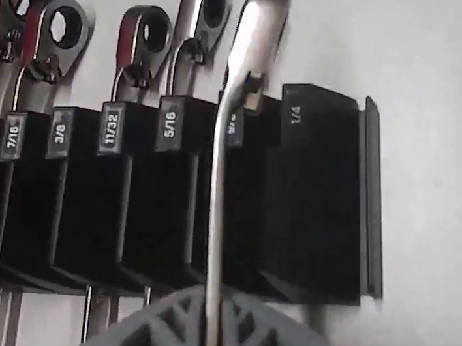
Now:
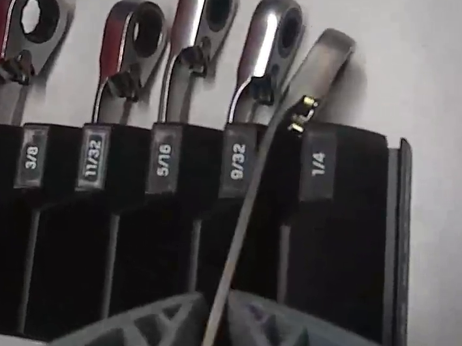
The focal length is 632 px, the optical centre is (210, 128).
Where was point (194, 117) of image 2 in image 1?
[196, 94]
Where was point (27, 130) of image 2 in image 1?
[56, 113]
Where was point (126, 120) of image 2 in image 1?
[140, 102]
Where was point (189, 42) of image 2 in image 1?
[189, 34]
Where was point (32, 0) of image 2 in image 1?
[59, 13]
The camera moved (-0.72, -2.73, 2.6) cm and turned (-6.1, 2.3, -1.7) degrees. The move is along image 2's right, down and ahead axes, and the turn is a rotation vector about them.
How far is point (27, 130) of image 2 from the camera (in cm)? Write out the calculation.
Match in image 1: (56, 113)
Lens distortion: small
Without the rotation = (56, 113) rotated by (6.1, -2.3, 1.7) degrees = (29, 40)
Shift in y = 40 − 130 = -90 px
Pixels from centre = 40 − 128 = -88 px
Depth = (focal length × move down − pixels from centre × move ahead) / shift = (632 × (-2.73) − (-88) × 2.6) / (-90) = (-1725.36 − (-228.8)) / (-90) = -1496.56 / (-90) = 16.6 cm
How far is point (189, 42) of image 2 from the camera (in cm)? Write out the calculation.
Match in image 1: (189, 34)
Lens distortion: small
Without the rotation = (189, 34) rotated by (6.1, -2.3, 1.7) degrees = (167, -37)
Shift in y = -37 − 42 = -79 px
Pixels from centre = -37 − 128 = -165 px
Depth = (focal length × move down − pixels from centre × move ahead) / shift = (632 × (-2.73) − (-165) × 2.6) / (-79) = (-1725.36 − (-429)) / (-79) = -1296.36 / (-79) = 16.4 cm
